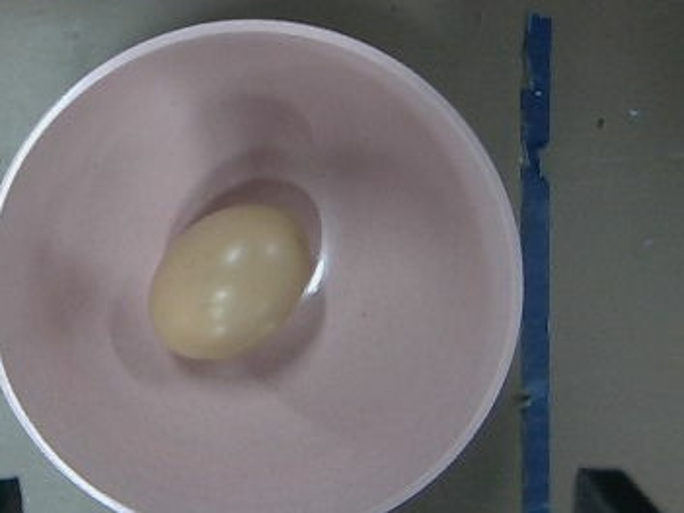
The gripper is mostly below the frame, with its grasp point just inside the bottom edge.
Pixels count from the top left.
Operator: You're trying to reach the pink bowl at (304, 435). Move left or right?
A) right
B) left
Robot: A
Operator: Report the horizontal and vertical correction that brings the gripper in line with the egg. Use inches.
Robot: Left 0.4 inches and up 0.5 inches.
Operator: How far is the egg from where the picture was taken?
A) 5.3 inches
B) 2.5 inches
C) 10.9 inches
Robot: C
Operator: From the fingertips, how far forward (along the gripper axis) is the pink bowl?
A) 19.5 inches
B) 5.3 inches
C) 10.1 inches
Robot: B
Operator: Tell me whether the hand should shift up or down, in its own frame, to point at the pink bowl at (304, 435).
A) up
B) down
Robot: B
